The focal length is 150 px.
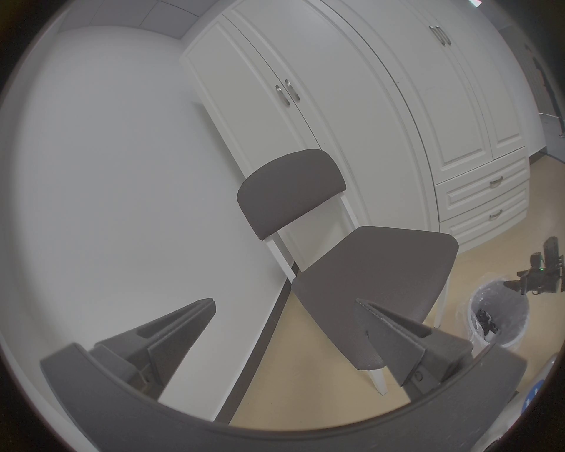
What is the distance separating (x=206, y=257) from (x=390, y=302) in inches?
27.79

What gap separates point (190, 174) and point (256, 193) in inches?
20.59

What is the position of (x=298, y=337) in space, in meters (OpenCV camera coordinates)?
(0.091, 0.605, 0.706)

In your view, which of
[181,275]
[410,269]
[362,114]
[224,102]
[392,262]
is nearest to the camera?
[410,269]

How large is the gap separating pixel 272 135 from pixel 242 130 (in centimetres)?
16.1

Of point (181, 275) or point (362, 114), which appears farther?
point (181, 275)

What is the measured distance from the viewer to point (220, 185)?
885mm

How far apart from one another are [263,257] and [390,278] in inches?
31.71

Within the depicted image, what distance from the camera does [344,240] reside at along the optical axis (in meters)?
0.541

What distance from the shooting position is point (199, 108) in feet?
2.948

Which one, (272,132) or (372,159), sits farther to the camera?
(272,132)

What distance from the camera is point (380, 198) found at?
58.2 cm

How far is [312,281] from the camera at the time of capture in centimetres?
43.9

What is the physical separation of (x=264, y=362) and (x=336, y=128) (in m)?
1.166

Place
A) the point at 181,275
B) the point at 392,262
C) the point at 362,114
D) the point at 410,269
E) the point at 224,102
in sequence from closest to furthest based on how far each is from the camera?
the point at 410,269, the point at 392,262, the point at 362,114, the point at 181,275, the point at 224,102

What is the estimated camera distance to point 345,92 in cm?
44.0

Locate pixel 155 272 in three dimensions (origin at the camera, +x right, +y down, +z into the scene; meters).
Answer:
(-0.470, 0.171, 0.450)

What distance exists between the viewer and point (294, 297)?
1.024 m

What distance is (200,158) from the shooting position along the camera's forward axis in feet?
2.648

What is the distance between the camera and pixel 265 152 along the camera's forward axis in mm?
663

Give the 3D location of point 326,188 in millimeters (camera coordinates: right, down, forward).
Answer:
(156, -131, 515)

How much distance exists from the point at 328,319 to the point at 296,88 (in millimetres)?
792

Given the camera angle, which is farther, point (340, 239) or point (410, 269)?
point (340, 239)
